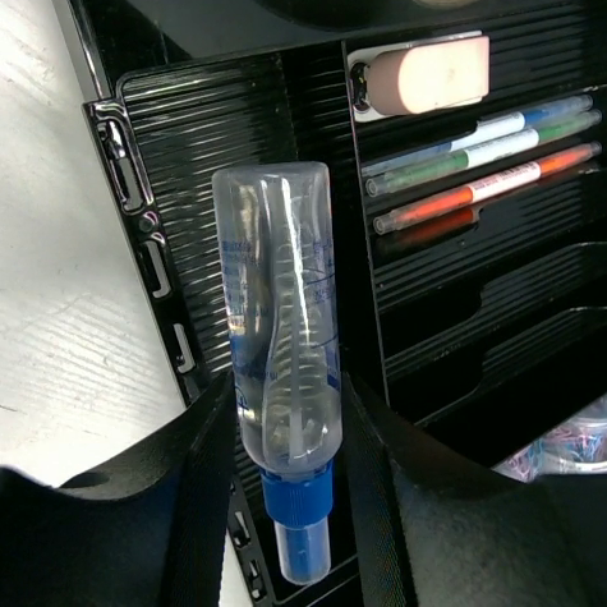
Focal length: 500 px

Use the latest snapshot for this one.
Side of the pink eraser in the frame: right.
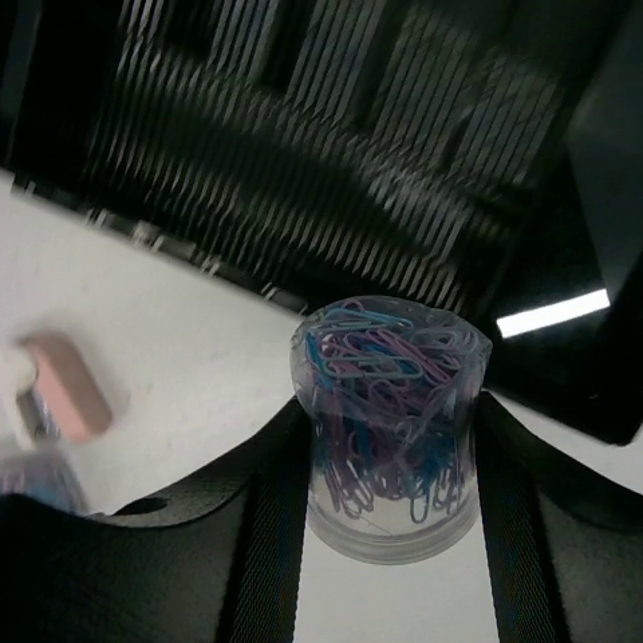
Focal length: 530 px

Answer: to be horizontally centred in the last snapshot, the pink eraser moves right.
